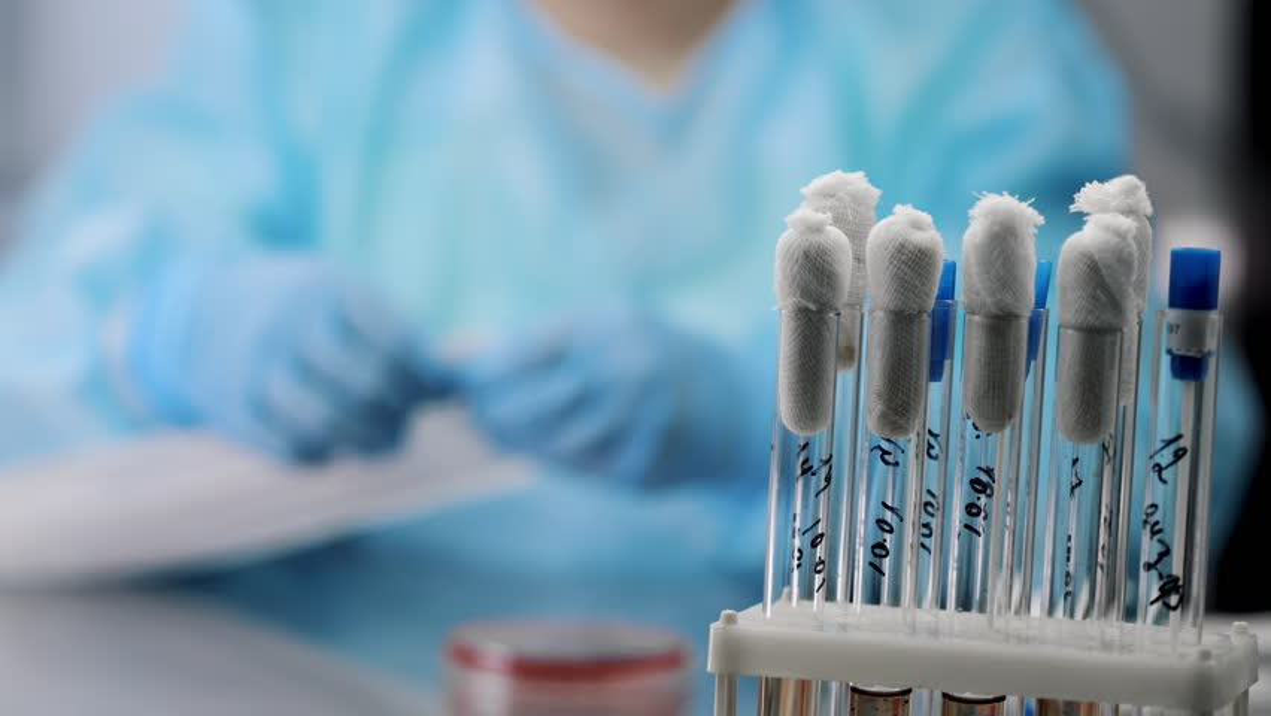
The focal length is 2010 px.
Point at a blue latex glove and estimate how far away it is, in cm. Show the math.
Location: (279, 357)
Opposite edges: (133, 324), (443, 390)
Size in the image = √((443 − 133)² + (390 − 324)²) = 317 px
True size ≈ 16.4 cm
Depth = focal length × true size / size in the image = 2010 × 16.4 / 317 = 104.0 cm
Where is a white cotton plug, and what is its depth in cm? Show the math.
Location: (998, 308)
Opposite edges: (989, 433), (1004, 194)
Size in the image = √((1004 − 989)² + (433 − 194)²) = 239 px
True size ≈ 5.3 cm
Depth = focal length × true size / size in the image = 2010 × 5.3 / 239 = 44.6 cm
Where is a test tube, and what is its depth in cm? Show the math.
Location: (991, 400)
Opposite edges: (955, 628), (1004, 194)
Size in the image = √((1004 − 955)² + (628 − 194)²) = 437 px
True size ≈ 9.8 cm
Depth = focal length × true size / size in the image = 2010 × 9.8 / 437 = 45.1 cm
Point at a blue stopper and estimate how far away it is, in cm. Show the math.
Location: (1192, 297)
Opposite edges: (1188, 381), (1197, 249)
Size in the image = √((1197 − 1188)² + (381 − 249)²) = 132 px
True size ≈ 2.9 cm
Depth = focal length × true size / size in the image = 2010 × 2.9 / 132 = 44.2 cm
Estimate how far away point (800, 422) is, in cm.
46.4
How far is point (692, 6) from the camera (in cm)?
109.0
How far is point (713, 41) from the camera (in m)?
1.09
